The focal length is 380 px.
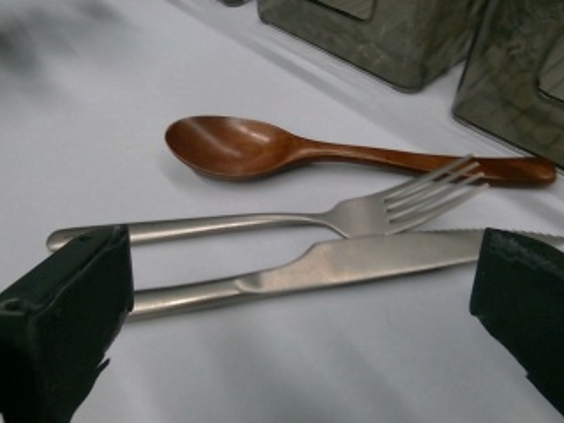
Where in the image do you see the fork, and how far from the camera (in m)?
(286, 219), 0.173 m

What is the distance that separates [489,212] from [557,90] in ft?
0.19

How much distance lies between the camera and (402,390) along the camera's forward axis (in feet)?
0.42

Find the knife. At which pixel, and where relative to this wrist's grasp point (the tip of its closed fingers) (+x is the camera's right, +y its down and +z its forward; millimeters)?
(346,265), offset (23, 15, 44)

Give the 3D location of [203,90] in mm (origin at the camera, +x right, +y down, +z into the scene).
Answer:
(-51, -78, 245)

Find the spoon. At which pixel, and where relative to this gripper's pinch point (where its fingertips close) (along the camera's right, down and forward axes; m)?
(277,152), offset (-0.005, -0.036, 0.077)

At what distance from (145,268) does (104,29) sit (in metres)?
0.25

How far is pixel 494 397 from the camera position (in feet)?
0.41

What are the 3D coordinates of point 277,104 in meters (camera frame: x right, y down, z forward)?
(-0.003, -0.064, 0.229)

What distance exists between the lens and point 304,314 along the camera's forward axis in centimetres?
14.7

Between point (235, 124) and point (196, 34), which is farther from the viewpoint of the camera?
point (196, 34)

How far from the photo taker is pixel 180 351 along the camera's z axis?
14.1cm

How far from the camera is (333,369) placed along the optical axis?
0.439ft

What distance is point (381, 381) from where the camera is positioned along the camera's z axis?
13.0 cm

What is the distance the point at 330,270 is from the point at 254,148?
7.5 cm

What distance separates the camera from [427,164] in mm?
183

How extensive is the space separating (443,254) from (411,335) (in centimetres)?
3.6

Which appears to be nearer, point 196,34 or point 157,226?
point 157,226

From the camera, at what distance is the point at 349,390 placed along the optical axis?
0.424 feet

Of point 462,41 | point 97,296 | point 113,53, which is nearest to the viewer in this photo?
point 97,296
